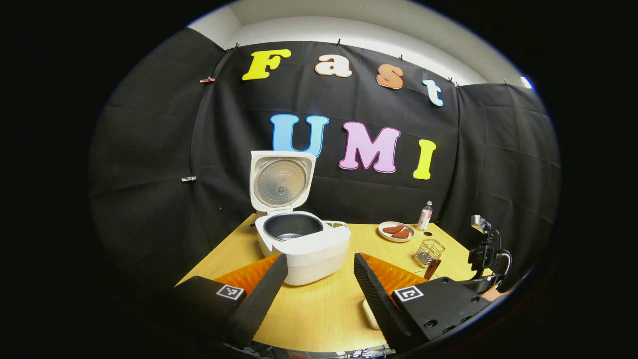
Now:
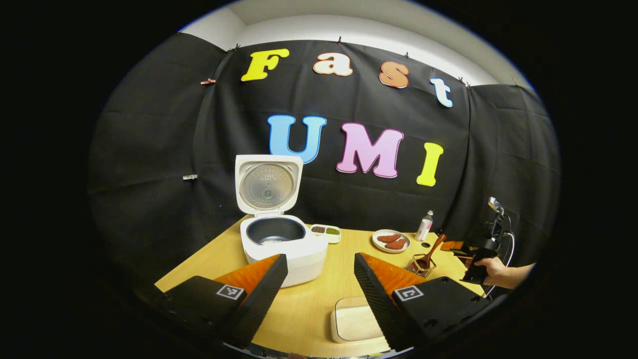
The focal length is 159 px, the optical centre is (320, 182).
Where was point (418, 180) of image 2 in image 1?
[415, 174]
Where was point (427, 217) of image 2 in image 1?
[427, 207]
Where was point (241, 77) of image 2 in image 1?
[243, 76]
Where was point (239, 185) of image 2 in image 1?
[253, 181]
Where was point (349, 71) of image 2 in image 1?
[349, 72]
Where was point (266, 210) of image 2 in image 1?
[279, 207]
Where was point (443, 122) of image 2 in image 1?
[435, 120]
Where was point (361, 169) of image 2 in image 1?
[362, 165]
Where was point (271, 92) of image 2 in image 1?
[273, 92]
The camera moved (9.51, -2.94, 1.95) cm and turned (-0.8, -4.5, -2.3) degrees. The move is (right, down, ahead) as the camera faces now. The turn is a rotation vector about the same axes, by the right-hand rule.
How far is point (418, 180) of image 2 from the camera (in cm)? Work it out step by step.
Same point in image 1: (415, 174)
Lens distortion: too large to triangulate
Estimated depth ≈ 83.2 cm
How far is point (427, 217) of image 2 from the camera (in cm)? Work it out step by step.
Same point in image 1: (427, 207)
Lens distortion: too large to triangulate
Estimated depth ≈ 69.5 cm
